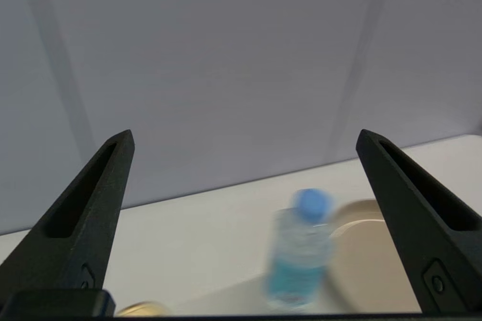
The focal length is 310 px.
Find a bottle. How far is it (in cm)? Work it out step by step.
Position in the image: (303, 243)
Endpoints: (273, 245), (331, 255)
Size in the image = √((331 - 273)² + (255 - 245)²) = 59 px
Actual size ≈ 5.7 cm
Depth = focal length · actual size / size in the image = 310 · 5.7 / 59 = 29.9 cm
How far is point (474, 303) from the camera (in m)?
0.066
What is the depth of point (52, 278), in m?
0.063
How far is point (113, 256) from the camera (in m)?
0.434
